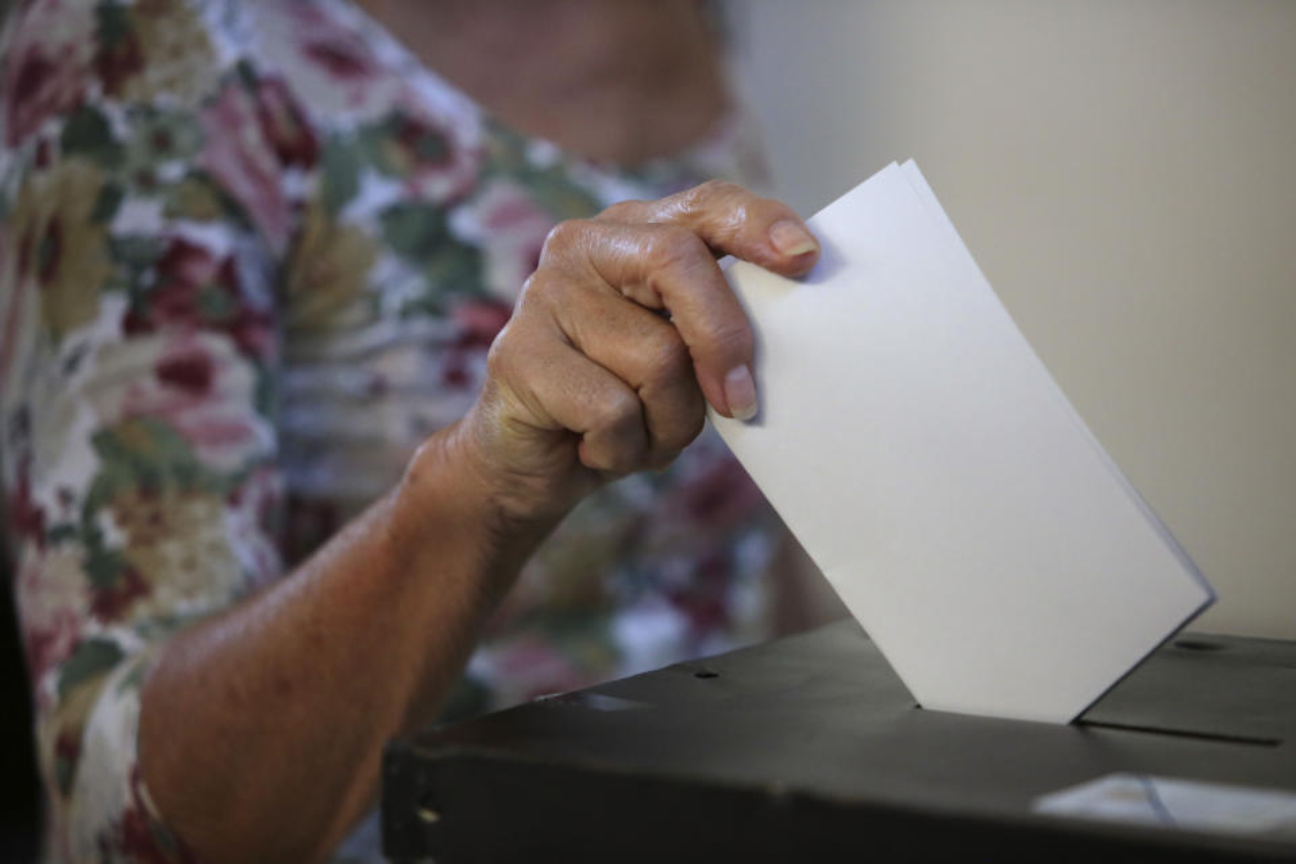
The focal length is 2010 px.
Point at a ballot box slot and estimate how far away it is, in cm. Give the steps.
Pixel: (1179, 733)
Endpoints: (1076, 722), (1281, 741)
Span in the image = √((1281 − 1076)² + (741 − 722)²) = 206 px
True span ≈ 6.7 cm
Distance from the camera = focal length × true span ÷ span in the image = 2010 × 6.7 ÷ 206 = 65.4 cm
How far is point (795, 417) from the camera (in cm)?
69.5
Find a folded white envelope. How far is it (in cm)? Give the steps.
Pixel: (947, 470)
Endpoints: (813, 219), (1092, 701)
Span in the image = √((1092 − 813)² + (701 − 219)²) = 557 px
True span ≈ 18.8 cm
Distance from the camera = focal length × true span ÷ span in the image = 2010 × 18.8 ÷ 557 = 67.8 cm
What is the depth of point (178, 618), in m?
0.96
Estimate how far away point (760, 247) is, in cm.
69.7
